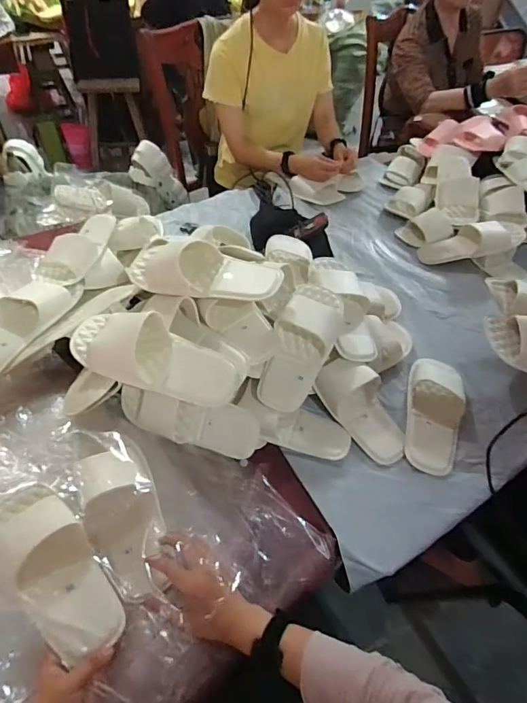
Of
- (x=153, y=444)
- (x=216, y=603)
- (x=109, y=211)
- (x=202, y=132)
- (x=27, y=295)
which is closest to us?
(x=216, y=603)

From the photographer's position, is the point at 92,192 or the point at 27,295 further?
the point at 92,192

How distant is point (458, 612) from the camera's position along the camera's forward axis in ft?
3.228

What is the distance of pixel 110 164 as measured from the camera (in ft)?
7.629

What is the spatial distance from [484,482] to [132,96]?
231.4 cm

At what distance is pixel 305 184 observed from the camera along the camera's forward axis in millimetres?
1102

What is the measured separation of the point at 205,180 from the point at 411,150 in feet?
2.233

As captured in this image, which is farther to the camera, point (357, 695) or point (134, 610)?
point (134, 610)

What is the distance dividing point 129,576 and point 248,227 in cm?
77.6

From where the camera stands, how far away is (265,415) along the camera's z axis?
65.0 centimetres

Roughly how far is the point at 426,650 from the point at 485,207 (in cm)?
105.2

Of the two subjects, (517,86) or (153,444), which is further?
(517,86)

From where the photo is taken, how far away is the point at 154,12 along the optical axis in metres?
2.008

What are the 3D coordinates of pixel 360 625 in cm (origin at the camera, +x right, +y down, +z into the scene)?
(24.3, 68.1, 105.9)

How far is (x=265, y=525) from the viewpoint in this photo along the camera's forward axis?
1.972 ft

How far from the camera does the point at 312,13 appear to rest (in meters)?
2.318

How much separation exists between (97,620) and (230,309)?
466mm

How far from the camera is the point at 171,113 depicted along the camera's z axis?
1294mm

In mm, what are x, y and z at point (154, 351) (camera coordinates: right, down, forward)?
(-162, -1, 630)

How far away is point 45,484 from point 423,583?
0.913 metres

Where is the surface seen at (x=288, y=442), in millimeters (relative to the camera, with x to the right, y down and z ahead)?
(40, 145, 672)

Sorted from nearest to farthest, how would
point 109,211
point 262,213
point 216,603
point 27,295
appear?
point 216,603 < point 27,295 < point 262,213 < point 109,211

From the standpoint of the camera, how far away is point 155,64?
4.030 feet
